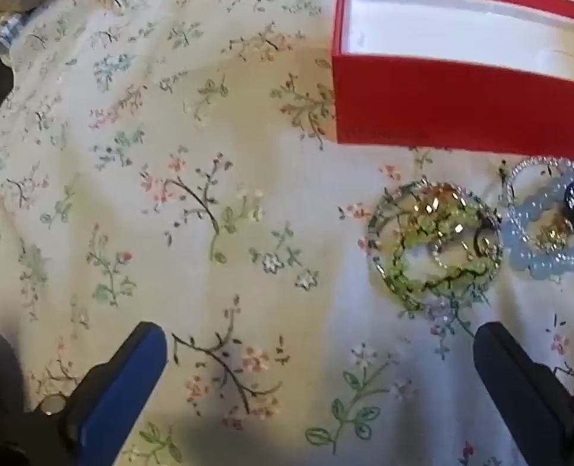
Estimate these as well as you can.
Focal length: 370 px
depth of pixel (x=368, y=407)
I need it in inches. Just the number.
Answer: 5
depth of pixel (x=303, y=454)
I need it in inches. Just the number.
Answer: 5
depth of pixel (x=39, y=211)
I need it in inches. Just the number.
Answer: 8
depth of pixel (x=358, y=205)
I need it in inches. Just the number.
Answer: 6
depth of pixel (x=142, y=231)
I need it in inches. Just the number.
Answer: 7
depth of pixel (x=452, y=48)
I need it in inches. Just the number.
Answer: 6
